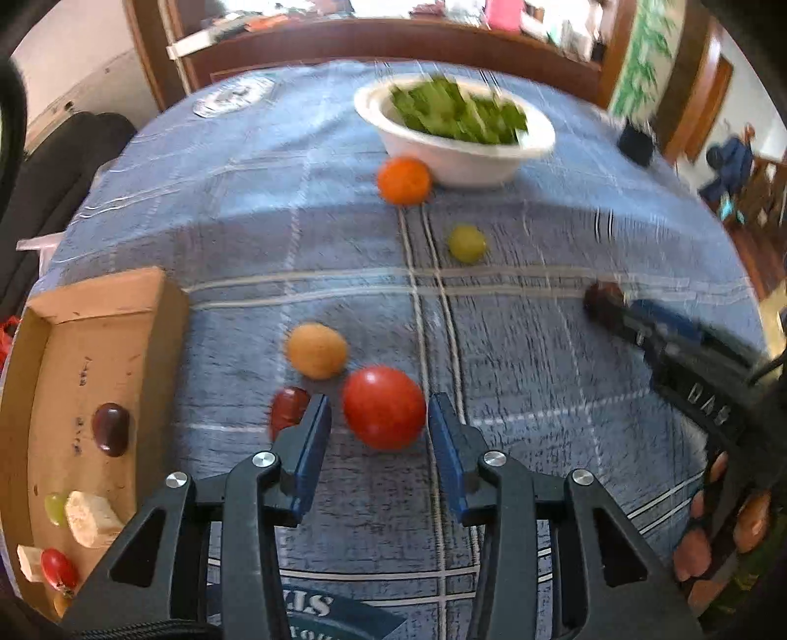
Operator: Report the vector from the camera to the dark red date as three numbers in millimetres, with axes x forward, y left, z up.
Robot: (118, 37, -37)
